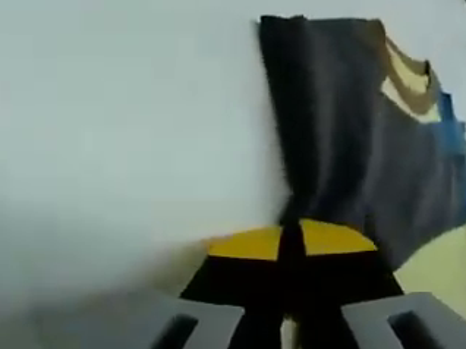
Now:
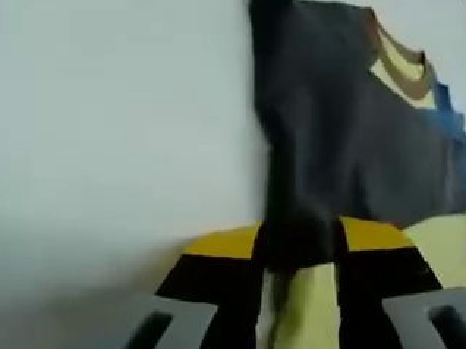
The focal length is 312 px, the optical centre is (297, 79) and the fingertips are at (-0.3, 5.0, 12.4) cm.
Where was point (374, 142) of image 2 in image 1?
[384, 161]
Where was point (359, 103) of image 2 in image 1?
[370, 125]
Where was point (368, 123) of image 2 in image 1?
[378, 144]
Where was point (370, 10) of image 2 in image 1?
[378, 23]
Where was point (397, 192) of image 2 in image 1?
[405, 208]
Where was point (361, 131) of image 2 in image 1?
[372, 152]
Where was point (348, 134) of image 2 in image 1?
[360, 155]
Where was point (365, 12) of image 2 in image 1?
[374, 25]
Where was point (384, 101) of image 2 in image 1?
[393, 121]
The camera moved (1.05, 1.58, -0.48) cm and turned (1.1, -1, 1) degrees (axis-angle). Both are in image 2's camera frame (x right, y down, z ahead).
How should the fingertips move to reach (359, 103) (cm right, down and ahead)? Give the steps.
Match in image 1: (370, 125)
Lens distortion: small
Corrected for the turn = (370, 125) rotated by (-1.1, 1, -1) degrees = (377, 130)
Parallax in y = 130 - 103 = 27 px
Pixels from centre = 130 - 79 = 51 px
Depth = (focal length · move down - pixels from centre · move ahead) / parallax = (312 · 1.58 - 51 · (-0.48)) / 27 = (492.96 - (-24.48)) / 27 = 517.44 / 27 = 19.2 cm
Right of the camera = (x - centre x) · depth / focal length = (359 - 297) · 19.2 / 312 = 3.8 cm
Down from the camera = (y - centre y) · depth / focal length = (103 - 79) · 19.2 / 312 = 1.5 cm
Offset = (right, down, depth) - fingertips = (3.8, 1.5, 19.2) - (-0.3, 5.0, 12.4) = (4.1, -3.5, 6.8) cm
Between the fingers? no
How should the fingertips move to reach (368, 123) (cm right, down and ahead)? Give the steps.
Match in image 1: (378, 144)
Lens distortion: small
Corrected for the turn = (378, 144) rotated by (-1.1, 1, -1) degrees = (385, 149)
Parallax in y = 149 - 123 = 26 px
Pixels from centre = 149 - 79 = 70 px
Depth = (focal length · move down - pixels from centre · move ahead) / parallax = (312 · 1.58 - 70 · (-0.48)) / 26 = (492.96 - (-33.6)) / 26 = 526.56 / 26 = 20.3 cm
Right of the camera = (x - centre x) · depth / focal length = (368 - 297) · 20.3 / 312 = 4.6 cm
Down from the camera = (y - centre y) · depth / focal length = (123 - 79) · 20.3 / 312 = 2.9 cm
Offset = (right, down, depth) - fingertips = (4.6, 2.9, 20.3) - (-0.3, 5.0, 12.4) = (4.9, -2.1, 7.9) cm
Between the fingers? no
